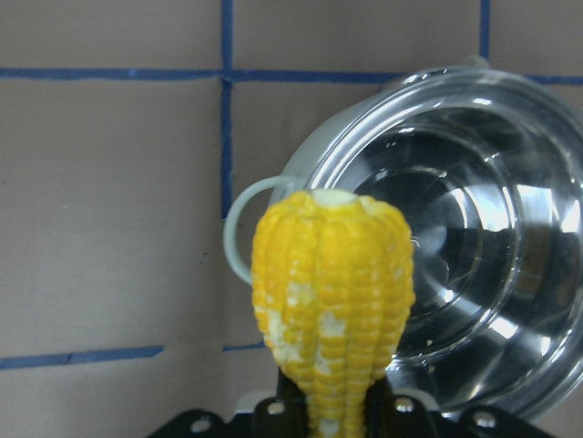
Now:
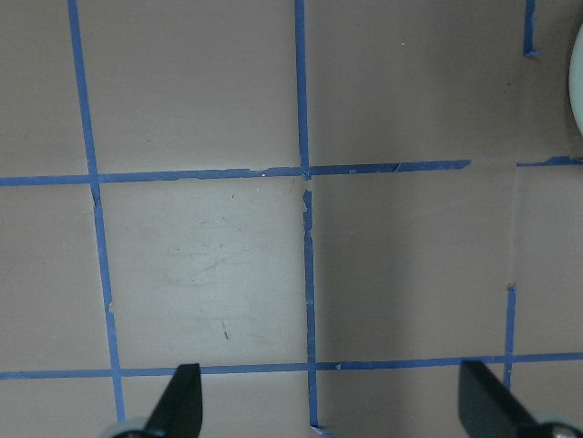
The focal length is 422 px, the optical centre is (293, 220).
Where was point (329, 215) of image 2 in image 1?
out of view
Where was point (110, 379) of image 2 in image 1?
out of view
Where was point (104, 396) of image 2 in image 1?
out of view
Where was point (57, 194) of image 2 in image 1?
out of view
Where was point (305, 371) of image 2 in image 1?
out of view
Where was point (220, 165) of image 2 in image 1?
out of view
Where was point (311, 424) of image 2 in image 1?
out of view
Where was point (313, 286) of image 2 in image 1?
out of view
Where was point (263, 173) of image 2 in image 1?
out of view
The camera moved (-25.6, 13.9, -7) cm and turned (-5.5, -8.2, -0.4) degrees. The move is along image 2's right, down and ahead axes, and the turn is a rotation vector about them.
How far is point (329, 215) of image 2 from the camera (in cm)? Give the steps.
In image 1: out of view, so can't triangulate
Depth by eye ≈ 48.3 cm
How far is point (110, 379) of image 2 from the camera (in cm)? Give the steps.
In image 1: out of view, so can't triangulate
Depth by eye ≈ 52.0 cm
